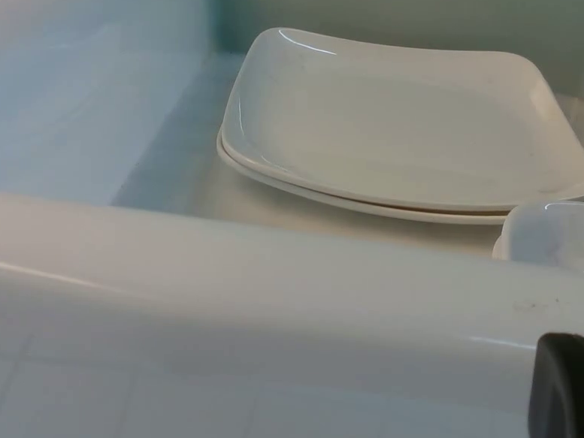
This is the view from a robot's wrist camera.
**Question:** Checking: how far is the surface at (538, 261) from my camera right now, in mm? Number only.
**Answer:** 322

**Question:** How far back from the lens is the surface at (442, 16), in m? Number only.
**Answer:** 0.54

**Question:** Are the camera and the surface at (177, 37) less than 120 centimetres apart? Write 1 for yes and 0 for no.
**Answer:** 1

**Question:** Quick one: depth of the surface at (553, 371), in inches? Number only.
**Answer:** 4

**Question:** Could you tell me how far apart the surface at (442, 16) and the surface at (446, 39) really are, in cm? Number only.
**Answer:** 2

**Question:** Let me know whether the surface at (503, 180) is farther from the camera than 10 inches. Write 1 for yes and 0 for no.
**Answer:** 1

